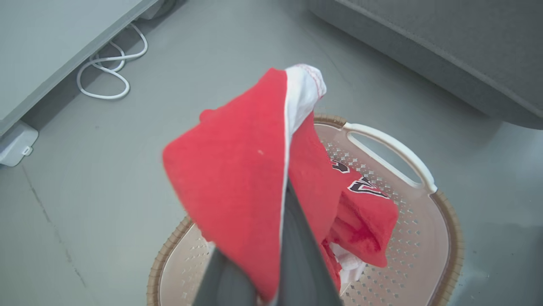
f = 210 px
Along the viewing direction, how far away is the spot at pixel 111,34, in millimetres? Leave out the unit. 437
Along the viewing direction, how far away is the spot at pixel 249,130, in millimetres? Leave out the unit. 73
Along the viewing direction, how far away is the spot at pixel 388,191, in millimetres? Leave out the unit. 259
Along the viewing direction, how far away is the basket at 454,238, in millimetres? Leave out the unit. 196
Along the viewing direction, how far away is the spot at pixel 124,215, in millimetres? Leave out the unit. 376
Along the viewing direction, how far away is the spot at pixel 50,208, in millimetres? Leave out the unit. 386
